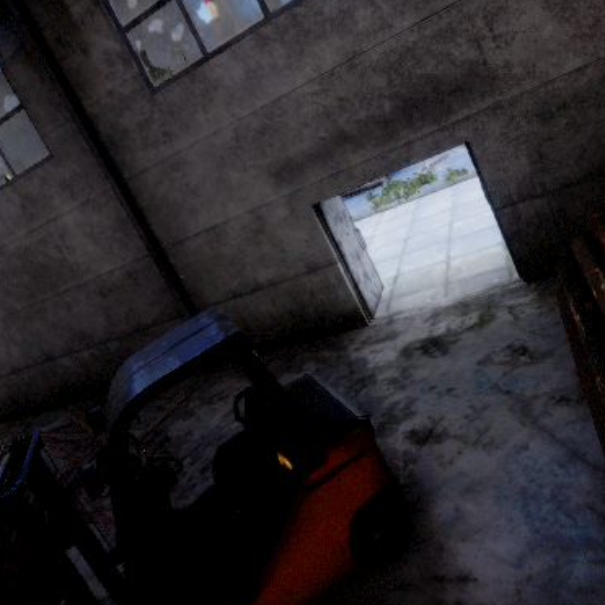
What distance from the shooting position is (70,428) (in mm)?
10597

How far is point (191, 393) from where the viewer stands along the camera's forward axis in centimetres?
933

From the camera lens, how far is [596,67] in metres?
6.21

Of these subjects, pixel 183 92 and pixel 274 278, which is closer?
pixel 183 92

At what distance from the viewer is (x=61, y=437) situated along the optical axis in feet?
33.2

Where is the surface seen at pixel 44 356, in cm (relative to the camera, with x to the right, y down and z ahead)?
(-577, 118, 1133)

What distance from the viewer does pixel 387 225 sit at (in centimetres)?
1356

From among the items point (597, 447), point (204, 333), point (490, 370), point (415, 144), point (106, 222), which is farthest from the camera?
point (106, 222)

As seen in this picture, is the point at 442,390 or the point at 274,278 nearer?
the point at 442,390

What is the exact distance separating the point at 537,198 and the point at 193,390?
247 inches

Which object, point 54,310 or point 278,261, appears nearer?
point 278,261

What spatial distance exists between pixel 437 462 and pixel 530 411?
1.04 m

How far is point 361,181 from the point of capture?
24.9 ft

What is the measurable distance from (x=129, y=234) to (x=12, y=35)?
3837mm

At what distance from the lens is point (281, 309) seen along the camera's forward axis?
9.01m

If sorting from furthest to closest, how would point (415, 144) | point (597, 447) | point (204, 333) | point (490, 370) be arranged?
point (415, 144), point (490, 370), point (597, 447), point (204, 333)

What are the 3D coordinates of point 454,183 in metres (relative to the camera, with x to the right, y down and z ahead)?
(4.00, -3.24, 14.13)

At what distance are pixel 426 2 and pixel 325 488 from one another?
224 inches

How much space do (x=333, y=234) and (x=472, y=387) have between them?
3.25 metres

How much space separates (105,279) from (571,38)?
27.2 ft

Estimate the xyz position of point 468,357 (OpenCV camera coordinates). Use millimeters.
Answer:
(2004, 638, 6726)

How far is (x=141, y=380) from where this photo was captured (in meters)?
3.95

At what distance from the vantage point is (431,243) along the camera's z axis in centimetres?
1102
